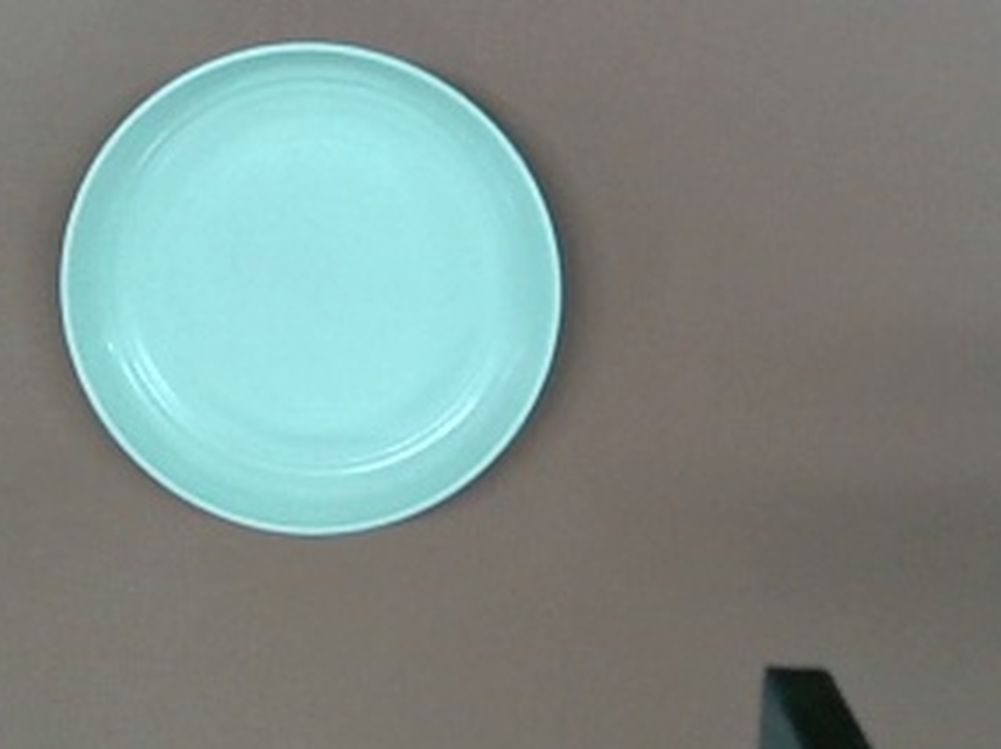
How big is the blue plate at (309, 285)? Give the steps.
True size ≈ 19.8 cm
Edge pixels: (64, 290), (558, 290)
Size in pixels = 558 - 64 = 494 px
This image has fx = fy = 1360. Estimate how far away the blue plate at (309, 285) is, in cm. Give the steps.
Depth = focal length · true size / size in pixels = 1360 · 19.8 / 494 = 54.5 cm
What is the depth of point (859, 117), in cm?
54.6
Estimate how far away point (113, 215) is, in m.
0.545
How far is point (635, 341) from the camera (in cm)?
56.1
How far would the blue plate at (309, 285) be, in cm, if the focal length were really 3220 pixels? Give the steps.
Depth = focal length · true size / size in pixels = 3220 · 19.8 / 494 = 129.1 cm
